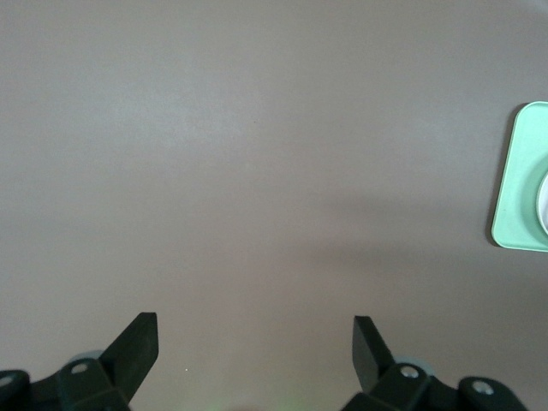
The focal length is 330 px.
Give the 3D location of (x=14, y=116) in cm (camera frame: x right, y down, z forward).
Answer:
(-47.9, -16.9, 60.1)

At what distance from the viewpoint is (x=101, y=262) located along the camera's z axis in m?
0.64

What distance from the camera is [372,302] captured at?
0.64 metres

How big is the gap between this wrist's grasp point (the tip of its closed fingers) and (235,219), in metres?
0.47

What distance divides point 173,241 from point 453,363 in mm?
602

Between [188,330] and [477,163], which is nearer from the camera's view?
[477,163]

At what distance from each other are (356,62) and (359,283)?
407 mm

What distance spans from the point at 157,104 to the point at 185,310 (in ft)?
1.28

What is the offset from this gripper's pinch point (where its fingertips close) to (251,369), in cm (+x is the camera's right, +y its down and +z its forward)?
(-4.0, 25.9, 49.7)

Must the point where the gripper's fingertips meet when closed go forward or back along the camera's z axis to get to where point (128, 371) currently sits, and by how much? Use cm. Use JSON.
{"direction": "back", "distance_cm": 4.2}

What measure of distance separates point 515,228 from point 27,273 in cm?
93.5

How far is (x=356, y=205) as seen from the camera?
2.024 ft

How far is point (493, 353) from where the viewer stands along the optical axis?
2.141 feet

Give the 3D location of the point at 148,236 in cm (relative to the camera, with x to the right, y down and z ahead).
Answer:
(-24.3, 5.2, 62.8)

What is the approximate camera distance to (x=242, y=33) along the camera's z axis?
1.901 ft

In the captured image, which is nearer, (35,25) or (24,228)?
(35,25)

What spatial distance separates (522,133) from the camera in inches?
23.38

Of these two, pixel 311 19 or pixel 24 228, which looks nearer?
pixel 311 19

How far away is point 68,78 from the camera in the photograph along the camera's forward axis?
1.939 ft

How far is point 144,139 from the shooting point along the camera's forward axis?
1.983ft

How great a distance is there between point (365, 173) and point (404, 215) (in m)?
0.11

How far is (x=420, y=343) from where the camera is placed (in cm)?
65.1

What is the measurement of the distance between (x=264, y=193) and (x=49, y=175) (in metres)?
0.40

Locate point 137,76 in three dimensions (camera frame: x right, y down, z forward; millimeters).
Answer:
(-249, -237, 590)

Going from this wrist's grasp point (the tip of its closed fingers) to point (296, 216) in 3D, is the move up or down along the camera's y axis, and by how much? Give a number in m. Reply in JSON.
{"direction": "up", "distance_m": 0.049}
